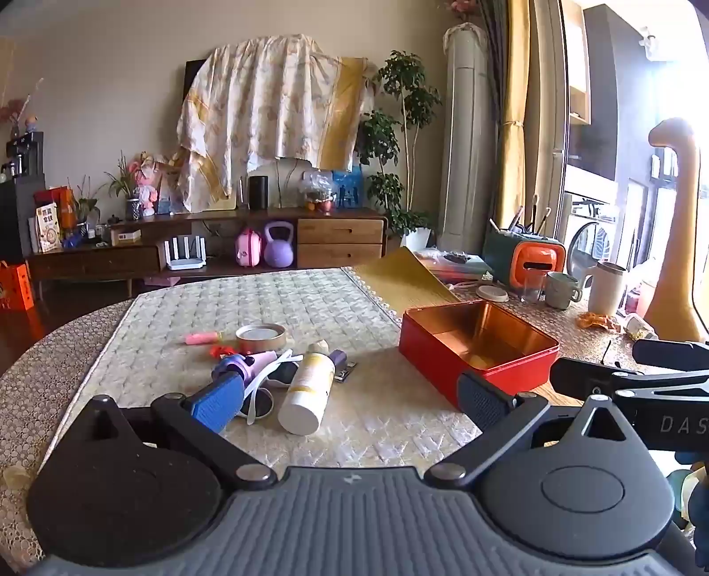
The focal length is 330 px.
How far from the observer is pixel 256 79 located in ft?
5.34

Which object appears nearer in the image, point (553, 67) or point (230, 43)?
point (553, 67)

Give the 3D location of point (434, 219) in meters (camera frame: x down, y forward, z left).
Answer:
(-0.496, 2.087, -0.550)

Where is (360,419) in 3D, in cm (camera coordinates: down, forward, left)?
(14.1, 35.8, -1.0)

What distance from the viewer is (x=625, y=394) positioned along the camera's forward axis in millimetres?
92

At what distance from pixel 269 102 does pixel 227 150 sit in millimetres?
395

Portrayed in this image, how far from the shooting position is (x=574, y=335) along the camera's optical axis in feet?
1.87

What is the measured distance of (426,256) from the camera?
0.86 meters

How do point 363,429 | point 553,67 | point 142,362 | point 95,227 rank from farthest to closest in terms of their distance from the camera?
point 95,227 > point 553,67 > point 142,362 > point 363,429

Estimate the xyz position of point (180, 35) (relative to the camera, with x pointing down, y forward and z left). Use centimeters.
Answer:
(-171.6, 146.4, 112.7)

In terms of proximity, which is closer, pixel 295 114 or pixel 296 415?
pixel 296 415

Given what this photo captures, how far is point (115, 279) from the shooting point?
169.5 cm

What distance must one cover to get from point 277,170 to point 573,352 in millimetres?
1960

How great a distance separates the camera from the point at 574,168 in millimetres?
1601

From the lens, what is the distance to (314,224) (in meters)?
1.83

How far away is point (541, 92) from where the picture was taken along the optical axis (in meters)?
1.41

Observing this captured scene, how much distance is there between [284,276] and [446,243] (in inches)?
57.94

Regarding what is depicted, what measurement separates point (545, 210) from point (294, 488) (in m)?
2.06

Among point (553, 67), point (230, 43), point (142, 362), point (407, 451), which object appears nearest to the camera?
point (407, 451)

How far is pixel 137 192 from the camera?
1.72m

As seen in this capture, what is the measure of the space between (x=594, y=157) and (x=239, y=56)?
95.73 inches

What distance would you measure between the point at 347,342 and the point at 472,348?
0.679 ft

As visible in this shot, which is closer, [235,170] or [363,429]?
[363,429]
